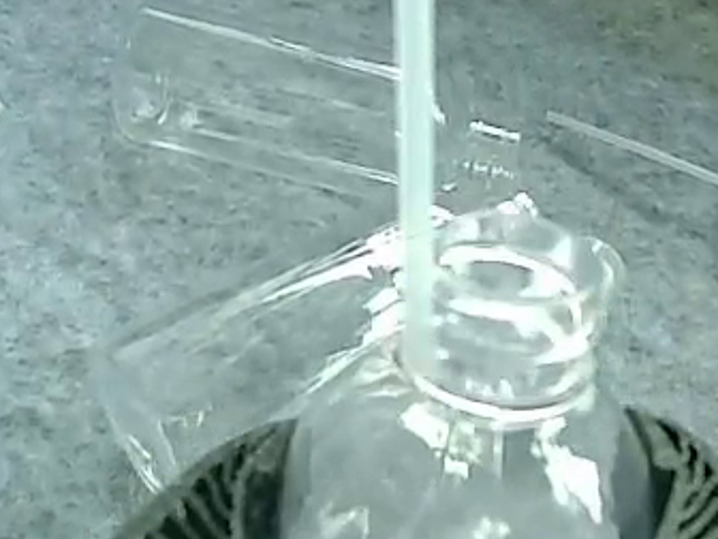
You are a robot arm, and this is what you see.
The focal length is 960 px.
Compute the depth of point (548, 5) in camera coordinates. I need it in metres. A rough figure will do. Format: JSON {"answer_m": 0.36}
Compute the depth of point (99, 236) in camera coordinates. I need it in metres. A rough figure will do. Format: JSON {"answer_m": 0.27}
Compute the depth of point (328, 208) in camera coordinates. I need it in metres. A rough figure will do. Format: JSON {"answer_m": 0.28}
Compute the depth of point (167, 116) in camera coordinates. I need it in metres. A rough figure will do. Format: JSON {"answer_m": 0.31}
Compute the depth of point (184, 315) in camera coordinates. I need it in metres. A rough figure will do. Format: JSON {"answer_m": 0.25}
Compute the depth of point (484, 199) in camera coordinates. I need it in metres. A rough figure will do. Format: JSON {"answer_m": 0.29}
